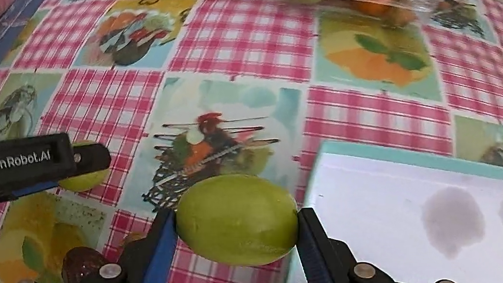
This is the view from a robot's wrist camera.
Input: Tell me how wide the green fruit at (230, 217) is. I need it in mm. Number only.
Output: 46
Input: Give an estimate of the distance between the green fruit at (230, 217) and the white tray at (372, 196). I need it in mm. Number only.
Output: 116
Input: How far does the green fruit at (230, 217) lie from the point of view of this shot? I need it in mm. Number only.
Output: 103
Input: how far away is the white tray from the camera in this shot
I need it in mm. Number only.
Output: 175
